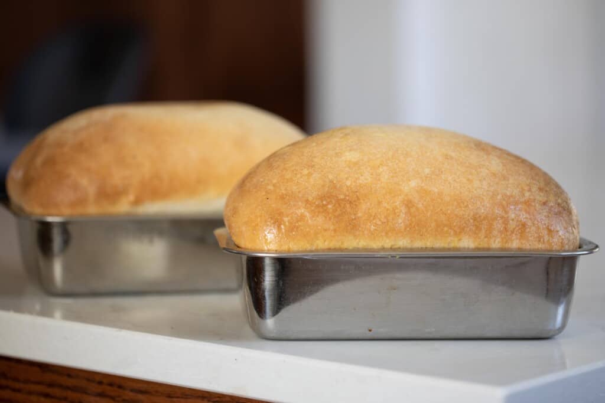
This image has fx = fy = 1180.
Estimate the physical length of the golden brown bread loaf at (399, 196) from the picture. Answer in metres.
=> 0.228 m
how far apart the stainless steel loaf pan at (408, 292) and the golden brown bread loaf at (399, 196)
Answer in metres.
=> 0.065 m
